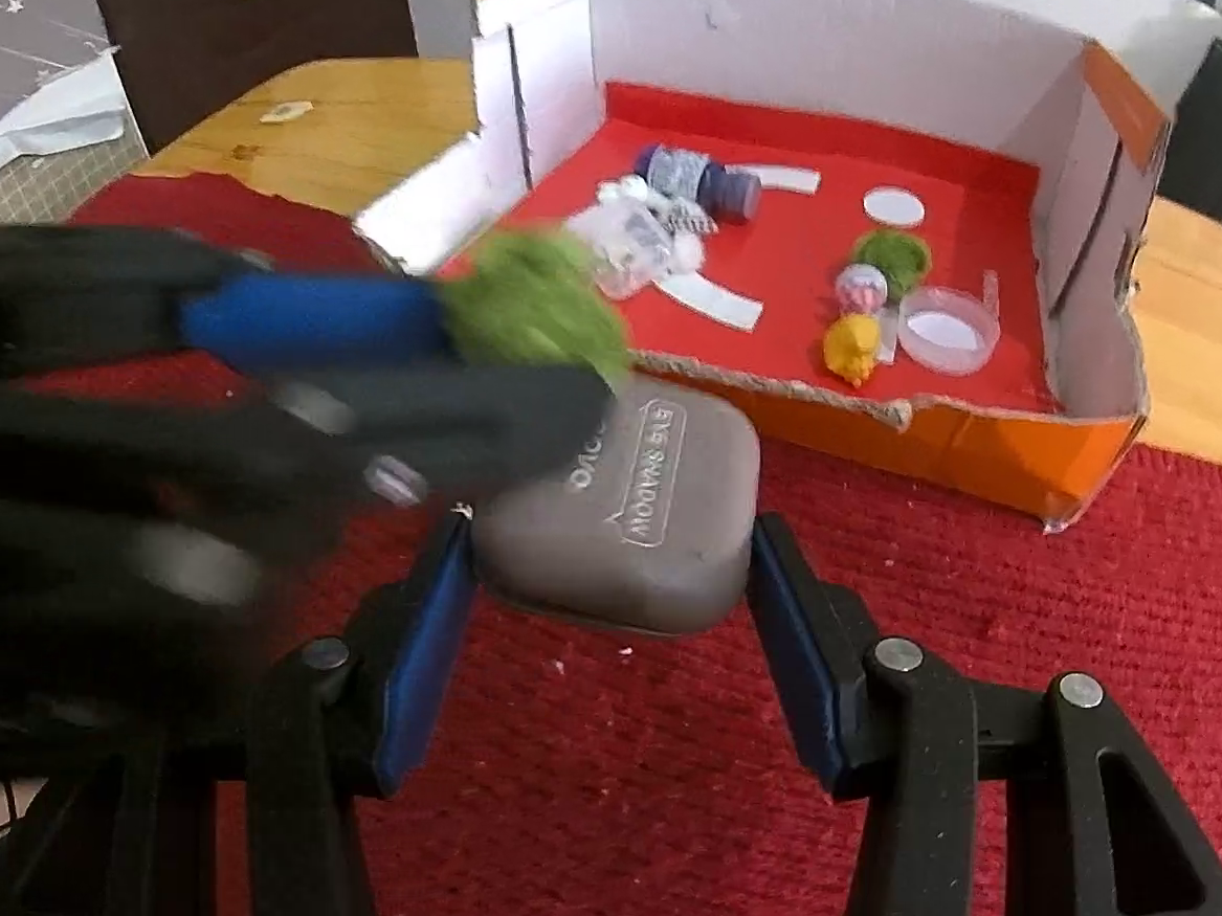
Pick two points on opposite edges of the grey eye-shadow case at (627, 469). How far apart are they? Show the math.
True size ≈ 4.6 cm
Edges: (592, 625), (649, 377)
Apparent size = √((649 - 592)² + (625 - 377)²) = 254 px
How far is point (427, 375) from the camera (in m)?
0.084
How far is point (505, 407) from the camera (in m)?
0.088
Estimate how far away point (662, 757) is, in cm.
13.9
